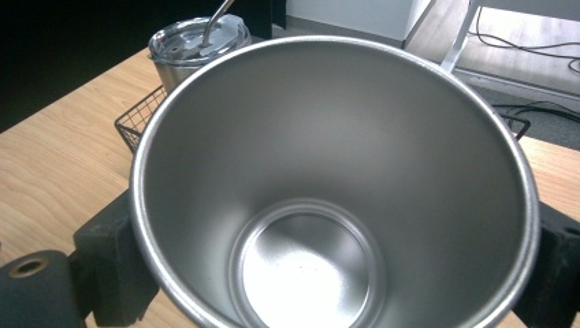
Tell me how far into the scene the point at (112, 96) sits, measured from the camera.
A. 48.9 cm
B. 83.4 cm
A. 48.9 cm
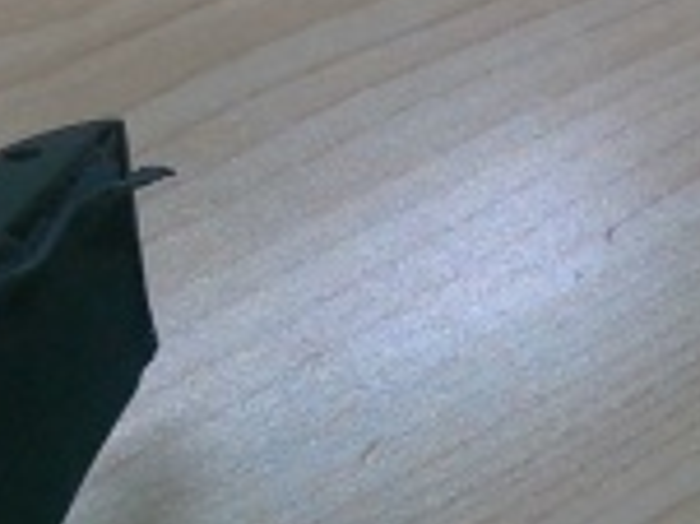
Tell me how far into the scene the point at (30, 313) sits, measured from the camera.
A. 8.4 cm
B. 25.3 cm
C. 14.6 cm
A. 8.4 cm
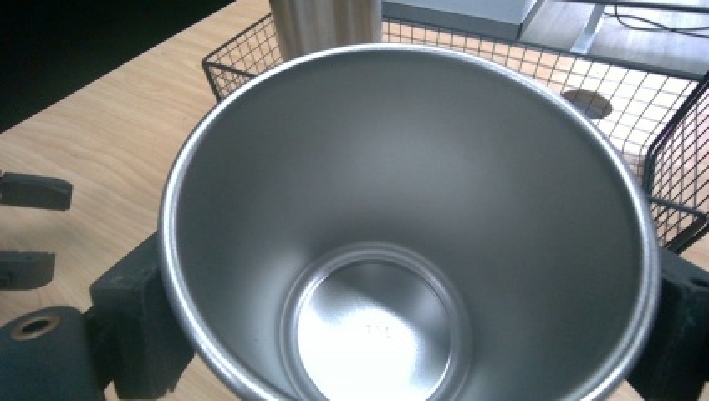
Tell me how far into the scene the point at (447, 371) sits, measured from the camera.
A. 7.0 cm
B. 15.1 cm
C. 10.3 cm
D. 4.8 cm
C. 10.3 cm
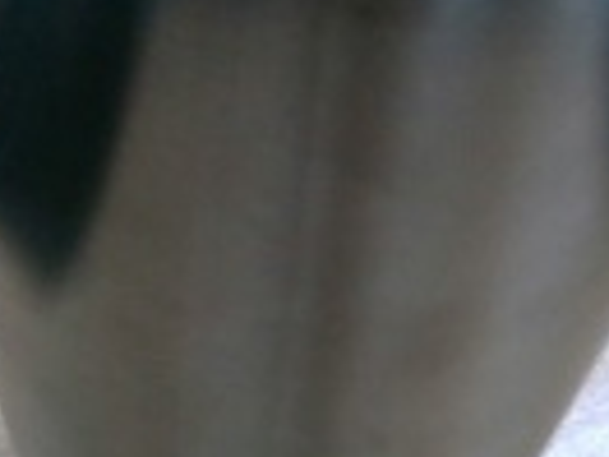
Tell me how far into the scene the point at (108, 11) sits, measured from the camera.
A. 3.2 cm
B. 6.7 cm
B. 6.7 cm
